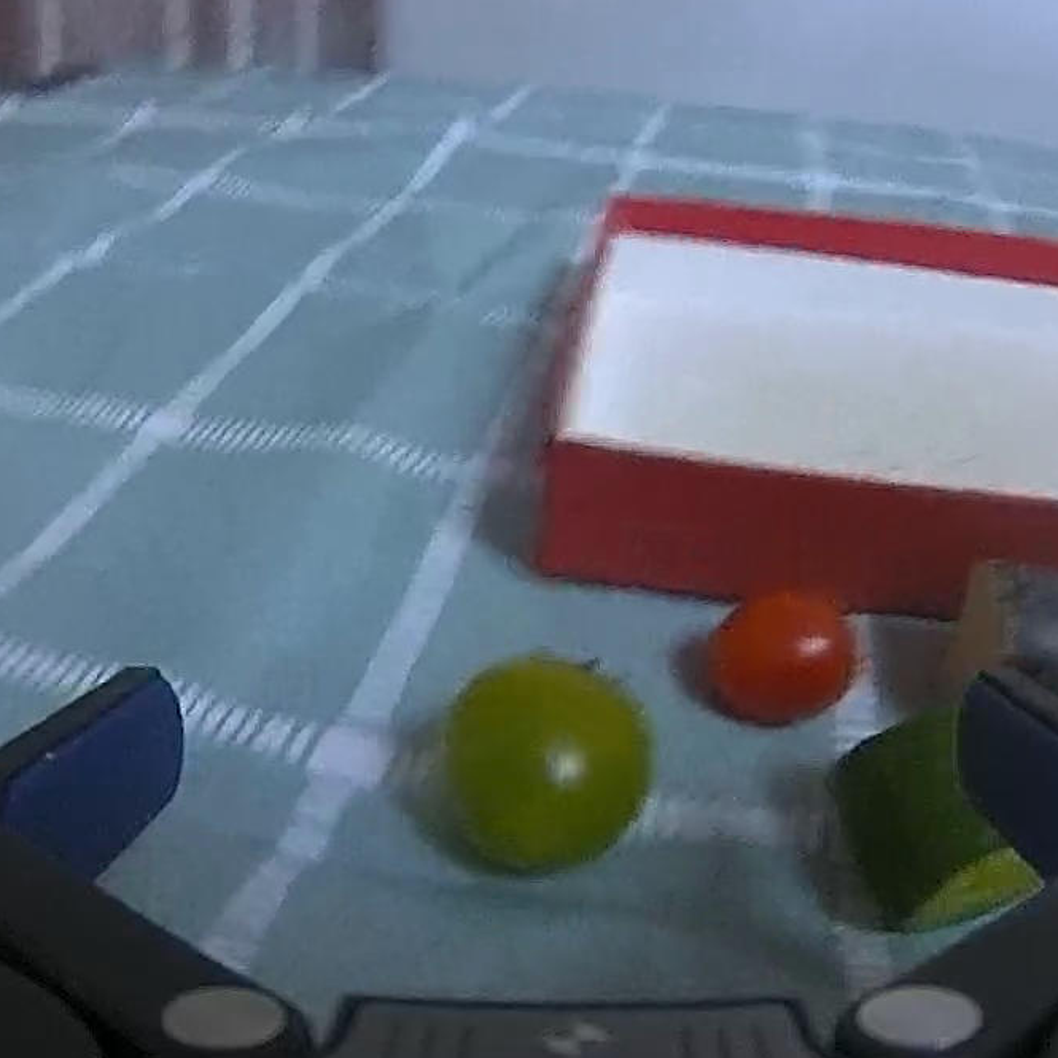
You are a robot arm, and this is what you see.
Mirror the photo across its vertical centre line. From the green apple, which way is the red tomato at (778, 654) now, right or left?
left

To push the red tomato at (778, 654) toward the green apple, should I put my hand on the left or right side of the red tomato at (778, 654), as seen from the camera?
right

